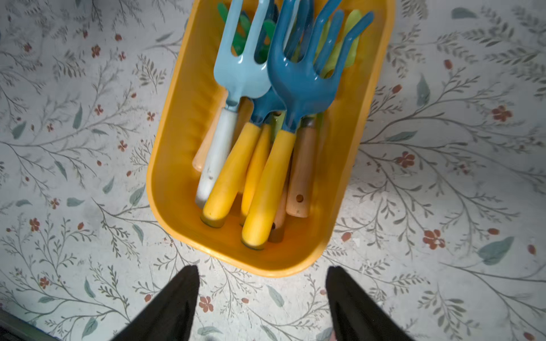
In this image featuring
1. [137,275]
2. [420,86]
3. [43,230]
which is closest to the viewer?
[420,86]

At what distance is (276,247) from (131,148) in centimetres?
22.6

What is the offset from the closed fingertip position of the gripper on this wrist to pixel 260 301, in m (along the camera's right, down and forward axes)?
(-0.006, 0.091, 0.123)

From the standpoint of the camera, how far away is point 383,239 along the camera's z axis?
0.646 ft

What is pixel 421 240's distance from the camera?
0.19 meters

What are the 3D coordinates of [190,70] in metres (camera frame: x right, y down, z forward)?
(-0.074, -0.088, 0.187)

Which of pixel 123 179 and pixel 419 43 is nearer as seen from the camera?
pixel 419 43

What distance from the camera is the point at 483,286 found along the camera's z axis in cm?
18.0

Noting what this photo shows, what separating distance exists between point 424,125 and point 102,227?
40.5 cm

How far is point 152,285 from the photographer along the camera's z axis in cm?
24.3

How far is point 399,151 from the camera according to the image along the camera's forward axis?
19.8 cm

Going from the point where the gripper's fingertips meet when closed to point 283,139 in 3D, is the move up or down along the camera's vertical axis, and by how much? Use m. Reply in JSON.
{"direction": "up", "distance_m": 0.073}

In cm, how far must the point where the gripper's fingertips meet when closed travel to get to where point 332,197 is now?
7.9

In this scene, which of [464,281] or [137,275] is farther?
[137,275]

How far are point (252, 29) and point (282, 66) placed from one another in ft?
0.16

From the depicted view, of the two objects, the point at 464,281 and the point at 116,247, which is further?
the point at 116,247

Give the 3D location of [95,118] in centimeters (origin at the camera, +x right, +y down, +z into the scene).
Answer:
(-24.0, -6.5, 27.0)

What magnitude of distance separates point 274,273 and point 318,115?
0.466ft

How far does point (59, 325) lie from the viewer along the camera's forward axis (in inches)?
10.44

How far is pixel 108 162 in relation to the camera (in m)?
0.26

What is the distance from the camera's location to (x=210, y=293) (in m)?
0.23

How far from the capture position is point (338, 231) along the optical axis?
206mm

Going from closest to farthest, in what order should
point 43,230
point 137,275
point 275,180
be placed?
1. point 275,180
2. point 137,275
3. point 43,230

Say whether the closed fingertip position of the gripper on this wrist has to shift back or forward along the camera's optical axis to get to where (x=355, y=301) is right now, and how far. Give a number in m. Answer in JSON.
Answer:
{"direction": "back", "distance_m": 0.026}

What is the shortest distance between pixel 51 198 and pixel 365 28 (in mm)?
439

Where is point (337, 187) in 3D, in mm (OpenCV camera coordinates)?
(55, 14, 146)

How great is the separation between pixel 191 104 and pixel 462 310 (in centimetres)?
32.7
